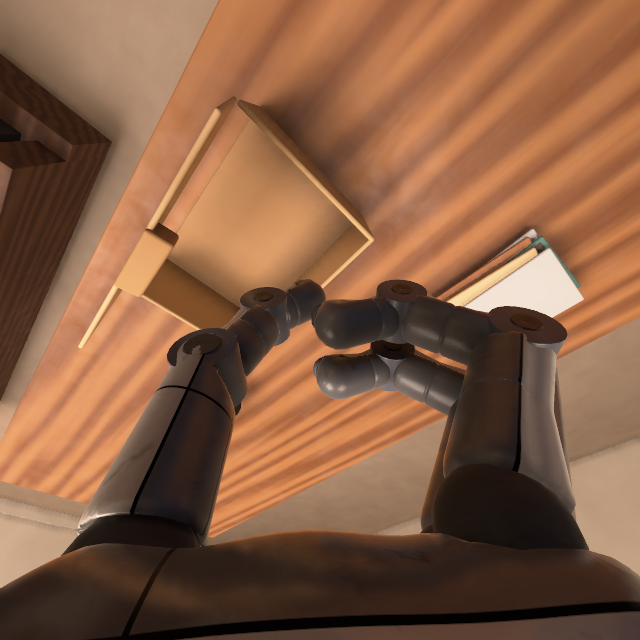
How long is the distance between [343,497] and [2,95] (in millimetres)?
2884

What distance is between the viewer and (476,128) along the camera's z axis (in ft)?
0.778

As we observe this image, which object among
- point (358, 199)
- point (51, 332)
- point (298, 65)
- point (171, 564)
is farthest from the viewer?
point (51, 332)

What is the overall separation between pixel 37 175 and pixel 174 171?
73.3 cm

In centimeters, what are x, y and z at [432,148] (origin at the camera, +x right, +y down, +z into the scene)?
(10.0, -15.3, 24.5)

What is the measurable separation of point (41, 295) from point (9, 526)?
2617mm

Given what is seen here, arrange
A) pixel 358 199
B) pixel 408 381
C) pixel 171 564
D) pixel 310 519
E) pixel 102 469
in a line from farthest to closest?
1. pixel 310 519
2. pixel 102 469
3. pixel 358 199
4. pixel 408 381
5. pixel 171 564

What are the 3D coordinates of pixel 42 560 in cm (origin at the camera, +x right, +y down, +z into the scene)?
(-232.9, 201.8, 231.2)

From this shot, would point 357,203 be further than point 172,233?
Yes

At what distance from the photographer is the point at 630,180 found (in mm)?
262

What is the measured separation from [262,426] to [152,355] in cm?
21.5

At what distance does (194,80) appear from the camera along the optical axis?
217 millimetres

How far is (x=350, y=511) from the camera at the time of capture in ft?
8.456

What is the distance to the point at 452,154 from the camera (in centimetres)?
24.8

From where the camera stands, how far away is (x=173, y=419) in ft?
0.197

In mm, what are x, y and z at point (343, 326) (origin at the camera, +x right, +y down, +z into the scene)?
(7, 2, 80)

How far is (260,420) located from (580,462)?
2725 millimetres

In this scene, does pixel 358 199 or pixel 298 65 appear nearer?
pixel 298 65

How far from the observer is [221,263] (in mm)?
304

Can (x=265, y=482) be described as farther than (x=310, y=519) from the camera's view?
No

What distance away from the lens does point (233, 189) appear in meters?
0.261

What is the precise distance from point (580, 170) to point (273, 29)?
0.291 metres

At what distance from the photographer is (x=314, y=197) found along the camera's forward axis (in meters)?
0.266
